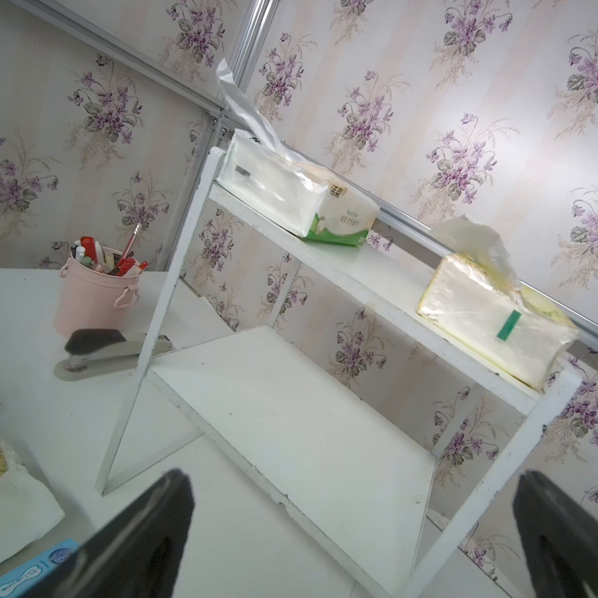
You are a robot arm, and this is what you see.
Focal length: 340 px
**Zoomed in at the bottom of this image and scrolling up, which of the blue pack at (30, 574) or the yellow tissue pack at (505, 320) comes into view first?**
The blue pack

**To drag the yellow tissue pack at (505, 320) toward the middle of the image, which side of it do you hold, right or left?**
Left

**Should someone behind the camera, looking the same way, grab the yellow tissue pack at (505, 320) with their left or right hand if they want to reach across their body?**
Left

**If the image is revealed gradually from the bottom up, which of the yellow tissue pack at (505, 320) or the blue pack at (30, 574) appears last?**
The yellow tissue pack

